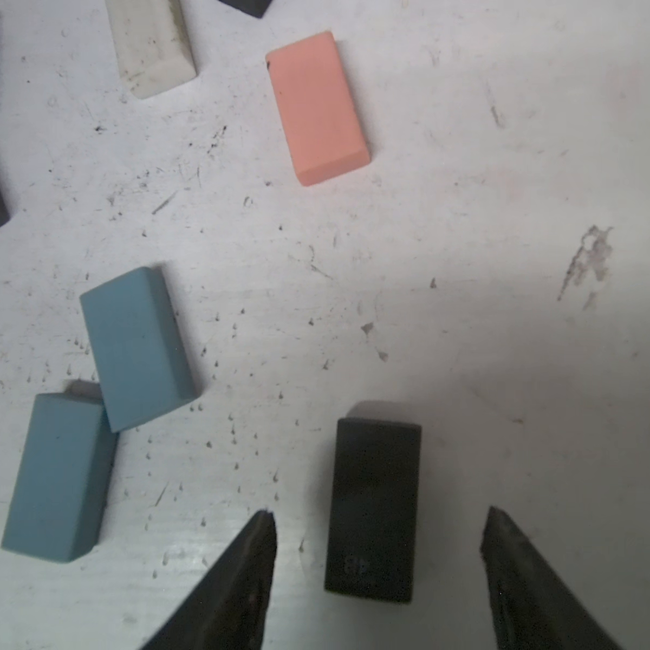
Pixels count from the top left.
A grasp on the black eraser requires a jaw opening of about 0.025 meters.
